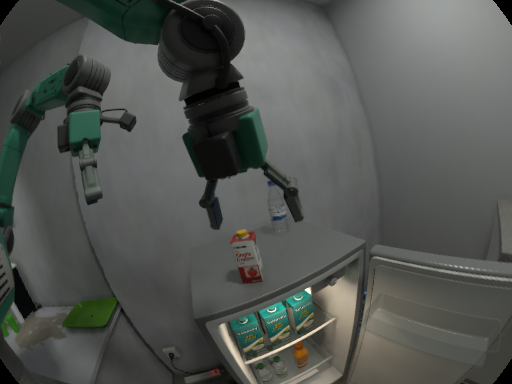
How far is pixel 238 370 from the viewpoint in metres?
0.357

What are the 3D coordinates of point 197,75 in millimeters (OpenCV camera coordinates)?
(-46, -92, 121)

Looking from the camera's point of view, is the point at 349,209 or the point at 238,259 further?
the point at 349,209

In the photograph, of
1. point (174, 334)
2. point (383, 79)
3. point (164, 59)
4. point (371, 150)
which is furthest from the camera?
point (371, 150)

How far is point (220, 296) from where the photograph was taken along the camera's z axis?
0.390 m

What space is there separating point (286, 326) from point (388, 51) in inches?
67.47

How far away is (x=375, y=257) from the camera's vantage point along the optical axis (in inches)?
15.94

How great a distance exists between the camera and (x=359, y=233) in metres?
1.203

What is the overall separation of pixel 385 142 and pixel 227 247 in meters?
1.301

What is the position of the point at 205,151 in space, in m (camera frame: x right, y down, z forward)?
(-0.041, -0.033, 0.143)

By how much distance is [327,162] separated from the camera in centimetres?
105.3

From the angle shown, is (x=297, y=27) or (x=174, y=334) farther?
(x=297, y=27)

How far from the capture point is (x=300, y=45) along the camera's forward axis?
961 millimetres

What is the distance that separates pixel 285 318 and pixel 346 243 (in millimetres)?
354

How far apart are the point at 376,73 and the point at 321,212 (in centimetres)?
112.2

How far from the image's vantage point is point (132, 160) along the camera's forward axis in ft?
2.273

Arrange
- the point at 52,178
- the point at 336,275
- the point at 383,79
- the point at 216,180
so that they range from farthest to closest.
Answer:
the point at 383,79, the point at 52,178, the point at 336,275, the point at 216,180

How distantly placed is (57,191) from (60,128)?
2.908 ft

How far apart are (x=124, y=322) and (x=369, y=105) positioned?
2.195m

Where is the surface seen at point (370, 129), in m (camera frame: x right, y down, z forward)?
(0.906, -0.495, 1.203)

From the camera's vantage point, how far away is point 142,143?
704mm

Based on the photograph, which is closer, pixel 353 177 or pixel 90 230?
pixel 90 230

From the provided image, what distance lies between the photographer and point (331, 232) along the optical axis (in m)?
0.611
